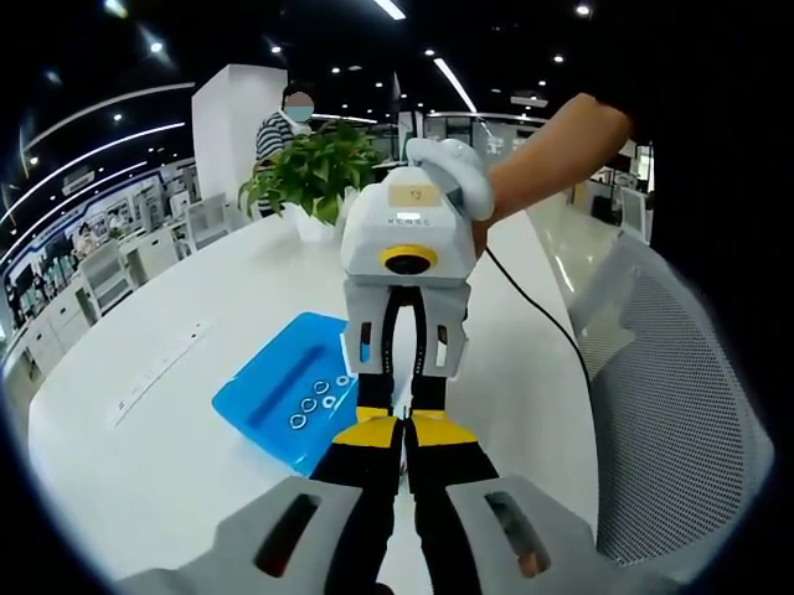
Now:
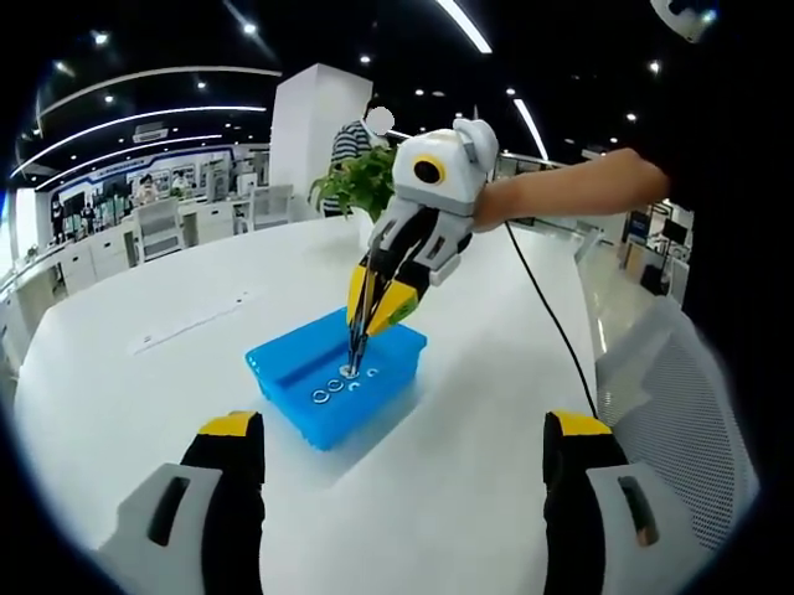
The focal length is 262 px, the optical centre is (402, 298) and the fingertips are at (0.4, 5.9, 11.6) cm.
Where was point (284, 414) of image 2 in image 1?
[266, 450]
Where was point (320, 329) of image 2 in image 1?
[281, 346]
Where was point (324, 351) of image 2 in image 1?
[289, 369]
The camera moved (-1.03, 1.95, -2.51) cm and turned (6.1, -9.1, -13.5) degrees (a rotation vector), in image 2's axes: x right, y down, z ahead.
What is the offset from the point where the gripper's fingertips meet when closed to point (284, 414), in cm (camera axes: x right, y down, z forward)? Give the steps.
Same point in image 1: (266, 450)
Lens distortion: too large to triangulate
Estimated depth ≈ 21.8 cm
Right of the camera ≈ -11.4 cm
Down from the camera ≈ 11.3 cm
Offset = (right, down, depth) - fingertips = (-11.4, 11.3, 21.8) - (0.4, 5.9, 11.6) = (-11.8, 5.4, 10.2) cm
Between the fingers? no
